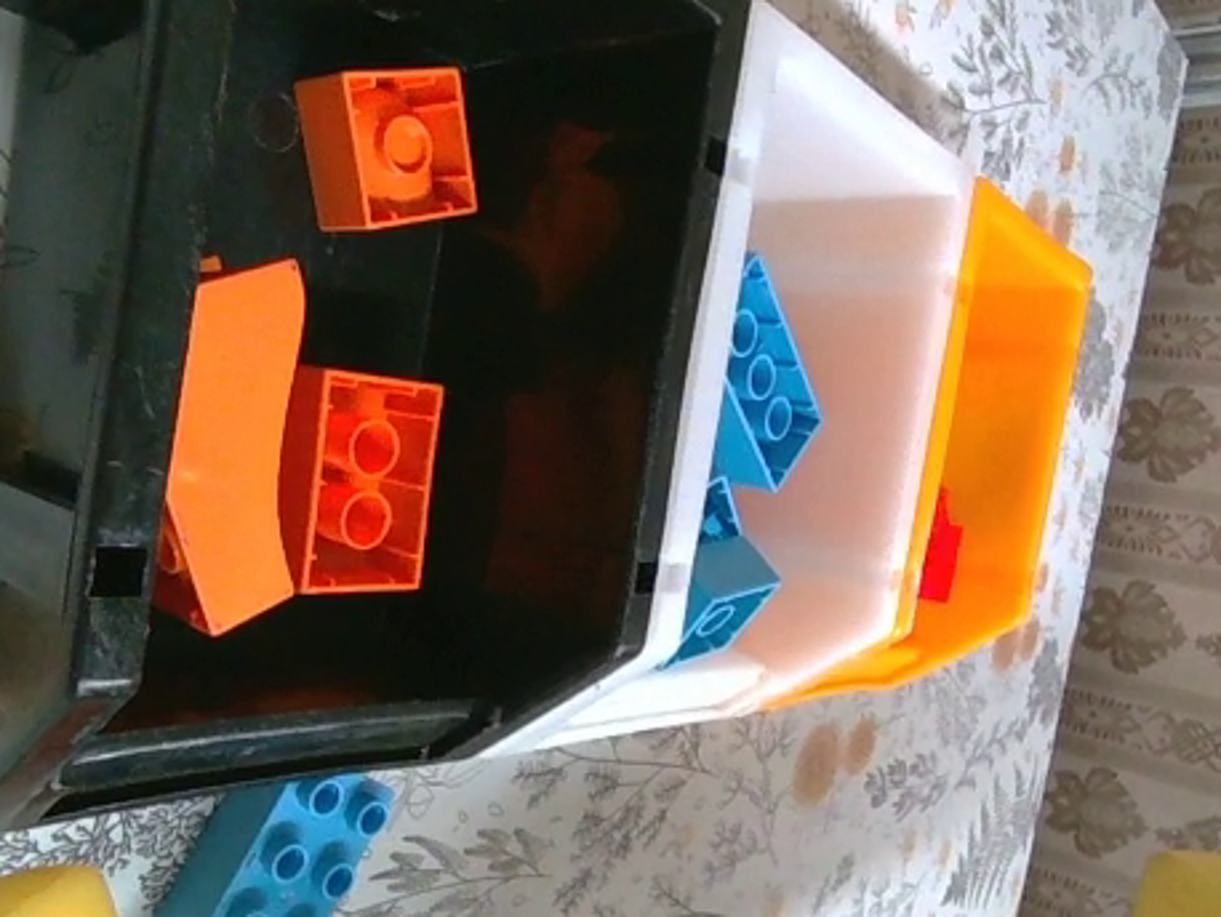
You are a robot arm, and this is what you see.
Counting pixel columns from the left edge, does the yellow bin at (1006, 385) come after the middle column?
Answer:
Yes.
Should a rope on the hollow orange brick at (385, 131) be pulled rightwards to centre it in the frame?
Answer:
Yes.
